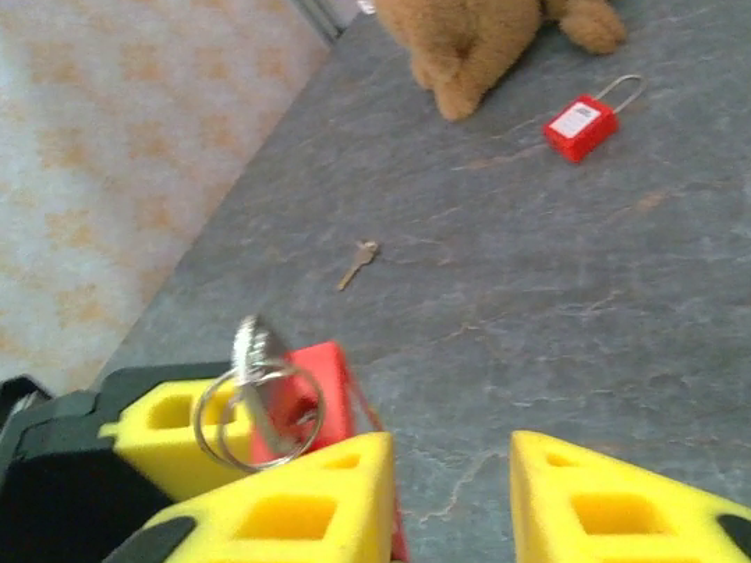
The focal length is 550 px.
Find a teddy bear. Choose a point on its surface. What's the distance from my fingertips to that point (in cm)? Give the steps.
Where the fingertips would meet: at (453, 458), depth ≈ 9.3 cm
Teddy bear: at (466, 0), depth ≈ 46.5 cm
Ahead = object depth - fingertip depth = 46.5 - 9.3 = 37.2 cm
Right of the fingertips ≈ 1.2 cm
Down from the fingertips ≈ -25.2 cm
Distance = √(ahead² + right² + down²) = √(37.2² + 1.2² + (-25.2)²) = 44.9 cm
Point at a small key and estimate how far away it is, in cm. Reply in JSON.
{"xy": [369, 250], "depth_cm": 48.1}
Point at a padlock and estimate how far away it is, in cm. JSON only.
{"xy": [587, 121], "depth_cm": 41.4}
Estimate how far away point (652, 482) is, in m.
0.072
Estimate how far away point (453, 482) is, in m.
0.324
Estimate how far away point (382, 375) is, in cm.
39.9
